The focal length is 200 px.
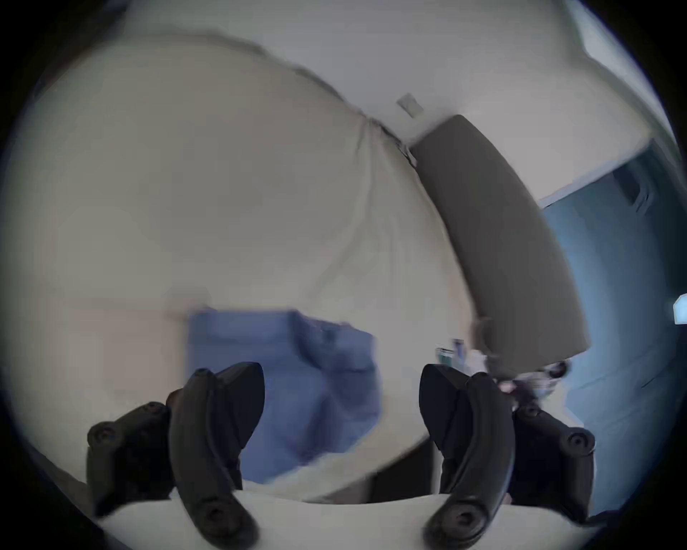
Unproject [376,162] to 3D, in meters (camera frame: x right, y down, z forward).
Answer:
(0.139, -0.476, 0.766)

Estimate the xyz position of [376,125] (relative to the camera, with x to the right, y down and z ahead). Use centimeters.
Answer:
(21.4, -98.1, 108.7)

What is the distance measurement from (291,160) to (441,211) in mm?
914

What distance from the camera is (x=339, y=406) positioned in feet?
0.76

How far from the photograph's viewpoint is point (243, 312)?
232 mm

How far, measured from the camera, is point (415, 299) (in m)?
0.51

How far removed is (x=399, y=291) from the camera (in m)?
0.47

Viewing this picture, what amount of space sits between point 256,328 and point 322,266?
0.16m

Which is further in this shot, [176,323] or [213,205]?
[213,205]

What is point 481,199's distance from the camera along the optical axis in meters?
0.83

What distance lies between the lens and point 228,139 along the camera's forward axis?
31.3 cm

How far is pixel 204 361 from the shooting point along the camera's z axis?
0.18 m

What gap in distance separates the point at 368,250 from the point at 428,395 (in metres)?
0.39

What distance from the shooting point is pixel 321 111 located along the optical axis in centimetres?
66.9

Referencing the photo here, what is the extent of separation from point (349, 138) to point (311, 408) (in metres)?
0.87

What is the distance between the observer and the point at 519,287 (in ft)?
2.11

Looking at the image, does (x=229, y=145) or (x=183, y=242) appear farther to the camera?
(x=229, y=145)

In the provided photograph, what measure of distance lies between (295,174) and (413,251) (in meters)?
0.41

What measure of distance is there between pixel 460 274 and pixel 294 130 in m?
0.87

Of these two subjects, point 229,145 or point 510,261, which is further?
point 510,261

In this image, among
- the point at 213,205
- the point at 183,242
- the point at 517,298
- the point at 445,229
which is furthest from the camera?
the point at 445,229

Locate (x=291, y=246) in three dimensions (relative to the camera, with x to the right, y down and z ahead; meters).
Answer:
(-0.086, -0.048, 0.326)

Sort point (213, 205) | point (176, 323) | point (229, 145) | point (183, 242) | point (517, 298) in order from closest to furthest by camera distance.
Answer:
point (176, 323)
point (183, 242)
point (213, 205)
point (229, 145)
point (517, 298)
